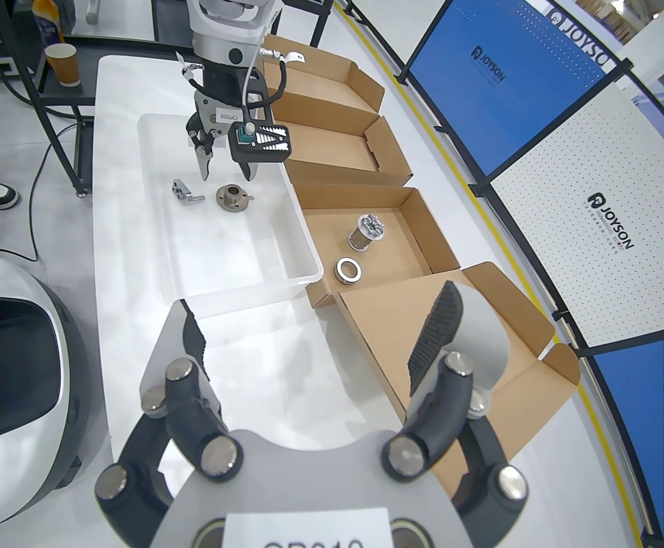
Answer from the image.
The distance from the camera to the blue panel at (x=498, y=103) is one thousand eight hundred sixty-four millimetres.
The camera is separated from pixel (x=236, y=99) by two hundred ninety-one millimetres.
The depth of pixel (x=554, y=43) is one thousand four hundred eighty-four millimetres.
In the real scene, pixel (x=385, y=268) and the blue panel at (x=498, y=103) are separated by two thousand two hundred sixty-six millimetres, point to point.
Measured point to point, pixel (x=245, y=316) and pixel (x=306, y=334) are ninety-four millimetres apart.
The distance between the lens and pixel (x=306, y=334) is three hundred eighty-one millimetres.
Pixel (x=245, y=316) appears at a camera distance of three hundred sixty-one millimetres.
